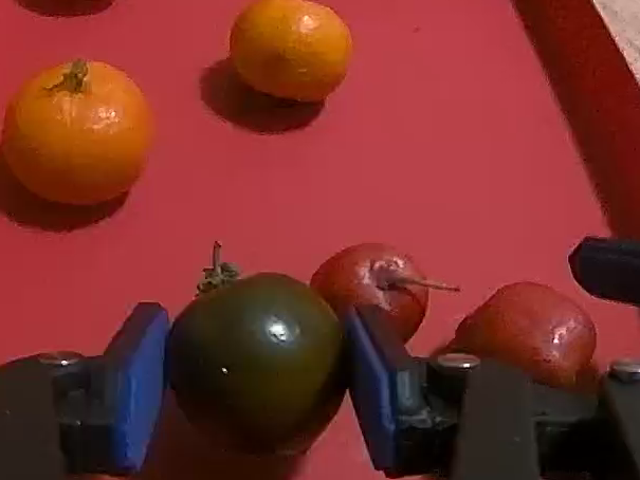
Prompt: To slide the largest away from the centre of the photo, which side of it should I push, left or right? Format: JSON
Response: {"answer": "right"}

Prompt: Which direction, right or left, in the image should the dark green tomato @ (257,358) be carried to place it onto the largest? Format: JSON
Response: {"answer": "left"}

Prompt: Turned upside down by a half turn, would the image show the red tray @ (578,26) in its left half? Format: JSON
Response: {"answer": "yes"}

